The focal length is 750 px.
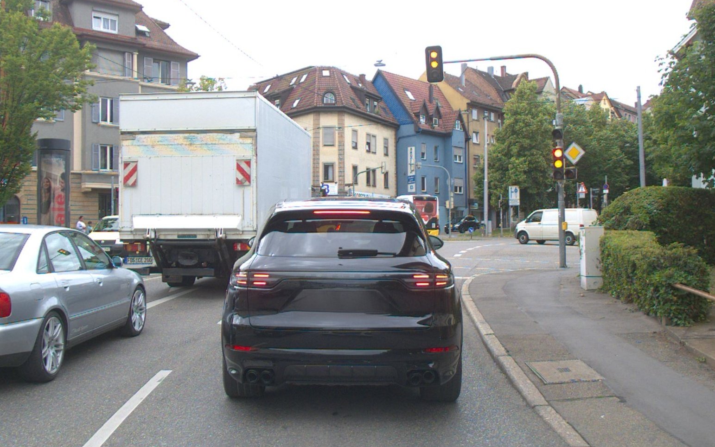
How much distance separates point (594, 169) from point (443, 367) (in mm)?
68267

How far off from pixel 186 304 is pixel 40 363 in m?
6.10

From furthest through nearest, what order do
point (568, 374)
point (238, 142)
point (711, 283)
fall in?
point (238, 142), point (711, 283), point (568, 374)

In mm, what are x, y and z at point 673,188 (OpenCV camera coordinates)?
(6805, -713, 16387)

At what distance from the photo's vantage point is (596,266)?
515 inches

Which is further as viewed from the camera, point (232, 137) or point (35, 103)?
point (35, 103)

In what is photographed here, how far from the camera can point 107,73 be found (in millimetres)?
53289

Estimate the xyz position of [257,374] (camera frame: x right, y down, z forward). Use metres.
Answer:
(-0.74, 1.07, 5.54)

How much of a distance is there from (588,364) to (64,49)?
25.8 meters

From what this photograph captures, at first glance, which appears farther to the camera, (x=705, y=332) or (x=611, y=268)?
(x=611, y=268)

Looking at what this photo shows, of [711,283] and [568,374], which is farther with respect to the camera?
[711,283]

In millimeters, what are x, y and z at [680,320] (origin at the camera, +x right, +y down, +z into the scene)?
(3683, 1053, 8665)

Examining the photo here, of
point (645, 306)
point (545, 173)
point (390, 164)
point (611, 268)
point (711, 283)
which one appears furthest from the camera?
point (390, 164)

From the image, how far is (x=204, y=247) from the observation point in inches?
608

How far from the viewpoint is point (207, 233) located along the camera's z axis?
13158mm

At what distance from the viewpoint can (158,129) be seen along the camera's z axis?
13.3 meters

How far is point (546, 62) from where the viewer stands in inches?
800

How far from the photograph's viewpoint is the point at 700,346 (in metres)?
7.48

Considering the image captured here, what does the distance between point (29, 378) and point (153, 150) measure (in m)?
7.17

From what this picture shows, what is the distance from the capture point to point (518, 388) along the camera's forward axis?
668 cm

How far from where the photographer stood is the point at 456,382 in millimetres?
5642

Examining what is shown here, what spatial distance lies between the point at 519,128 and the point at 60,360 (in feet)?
199

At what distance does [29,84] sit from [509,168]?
46333mm
